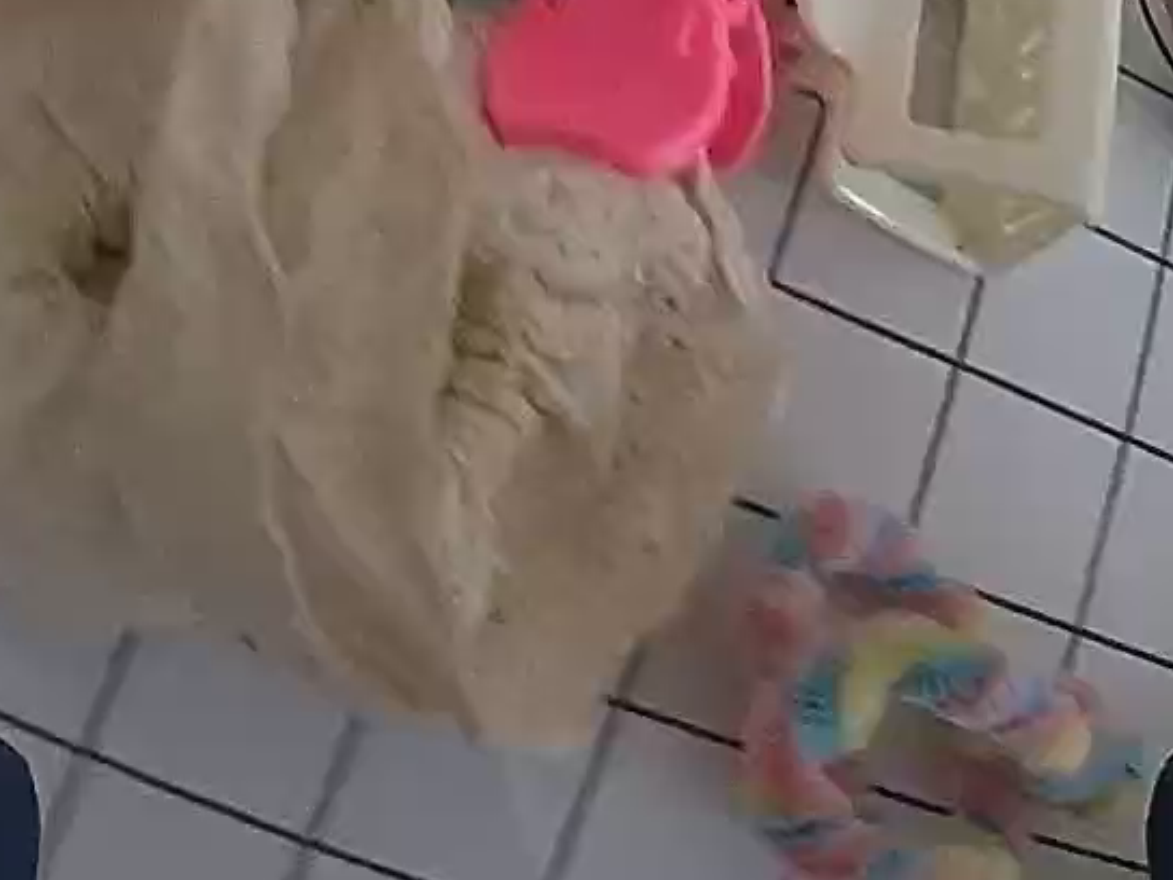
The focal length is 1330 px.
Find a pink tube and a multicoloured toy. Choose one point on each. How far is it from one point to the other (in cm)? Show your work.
Pink tube: at (632, 55), depth ≈ 14.1 cm
Multicoloured toy: at (861, 630), depth ≈ 14.1 cm
Difference in the image plane ≈ 6.8 cm
Depth difference = 14.1 - 14.1 = 0.0 cm
Total distance = √(difference in the image plane² + depth difference²) = √(6.8² + 0.0²) = 6.8 cm
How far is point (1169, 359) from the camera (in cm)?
18.6
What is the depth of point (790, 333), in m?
0.175
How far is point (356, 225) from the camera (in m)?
0.123
